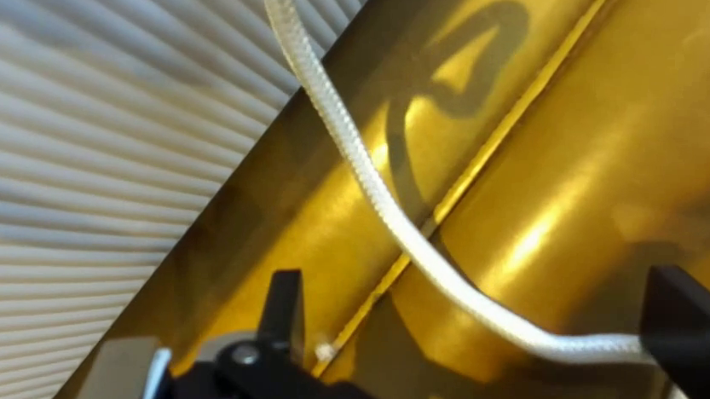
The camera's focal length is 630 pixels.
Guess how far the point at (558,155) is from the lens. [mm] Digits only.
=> 193
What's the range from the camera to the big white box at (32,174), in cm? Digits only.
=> 15
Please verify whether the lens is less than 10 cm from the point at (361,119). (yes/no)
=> No
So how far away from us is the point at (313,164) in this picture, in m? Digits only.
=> 0.22
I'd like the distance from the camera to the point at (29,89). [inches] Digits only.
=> 5
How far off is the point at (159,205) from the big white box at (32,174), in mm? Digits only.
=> 50
